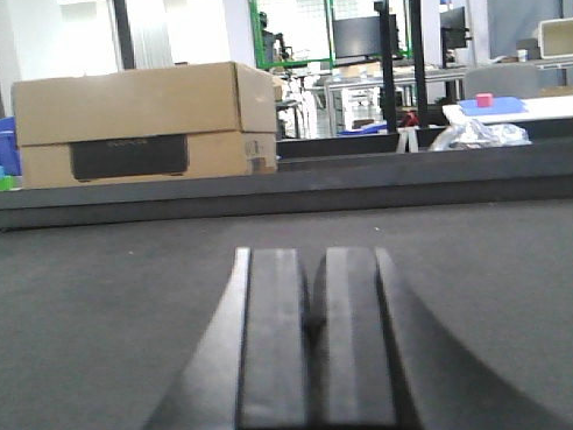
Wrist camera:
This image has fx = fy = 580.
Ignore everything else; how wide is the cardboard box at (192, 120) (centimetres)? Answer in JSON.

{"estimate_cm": 20.9}

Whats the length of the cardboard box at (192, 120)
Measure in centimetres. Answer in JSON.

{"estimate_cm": 50.5}

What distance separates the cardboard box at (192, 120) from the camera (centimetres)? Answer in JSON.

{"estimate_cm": 107.9}

